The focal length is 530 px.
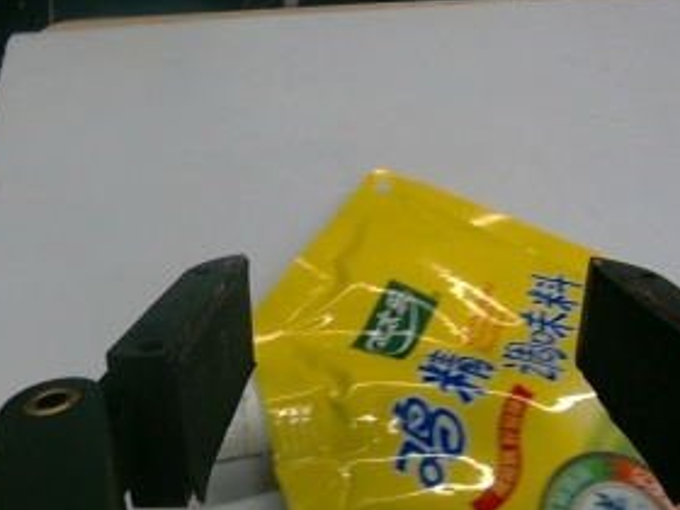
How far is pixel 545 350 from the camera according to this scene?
0.17 m

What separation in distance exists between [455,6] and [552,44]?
0.291 ft

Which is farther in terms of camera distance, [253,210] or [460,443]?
[253,210]

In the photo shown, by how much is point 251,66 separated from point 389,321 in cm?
22.1

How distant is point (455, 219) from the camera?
22.0cm

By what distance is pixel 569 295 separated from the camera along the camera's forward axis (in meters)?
0.19

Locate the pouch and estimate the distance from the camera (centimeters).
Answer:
(484, 382), 15.6 centimeters

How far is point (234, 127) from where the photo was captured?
0.29 metres

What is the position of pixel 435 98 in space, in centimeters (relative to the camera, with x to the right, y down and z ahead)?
(5.8, -9.5, 31.8)

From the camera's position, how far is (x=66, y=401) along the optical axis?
6.5 centimetres

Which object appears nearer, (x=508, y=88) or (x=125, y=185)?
(x=125, y=185)

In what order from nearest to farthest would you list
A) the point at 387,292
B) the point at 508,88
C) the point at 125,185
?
the point at 387,292, the point at 125,185, the point at 508,88

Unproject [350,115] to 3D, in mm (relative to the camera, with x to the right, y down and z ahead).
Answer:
(7, -79, 300)

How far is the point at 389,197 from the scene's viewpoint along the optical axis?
0.23 metres

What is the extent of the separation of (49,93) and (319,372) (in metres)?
0.24

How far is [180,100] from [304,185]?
0.341 ft

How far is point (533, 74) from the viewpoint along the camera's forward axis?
34.5 centimetres

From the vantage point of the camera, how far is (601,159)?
28.0 centimetres
